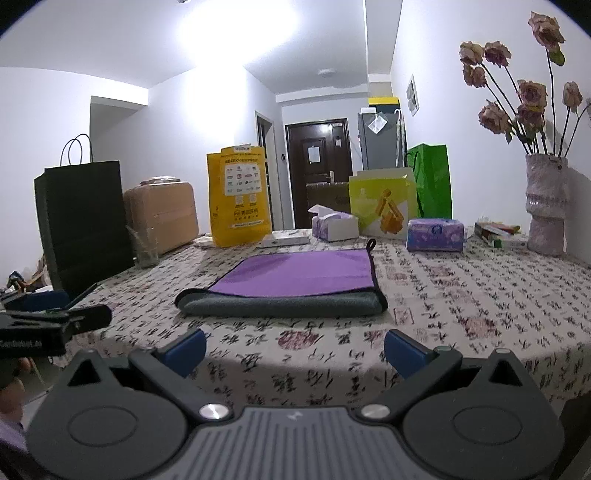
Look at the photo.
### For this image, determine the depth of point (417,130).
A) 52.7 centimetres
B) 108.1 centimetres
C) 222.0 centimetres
C

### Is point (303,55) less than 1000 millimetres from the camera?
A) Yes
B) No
B

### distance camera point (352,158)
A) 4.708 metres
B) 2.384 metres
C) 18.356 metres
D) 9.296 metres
A

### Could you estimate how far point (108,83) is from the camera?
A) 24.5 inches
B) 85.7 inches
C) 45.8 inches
B

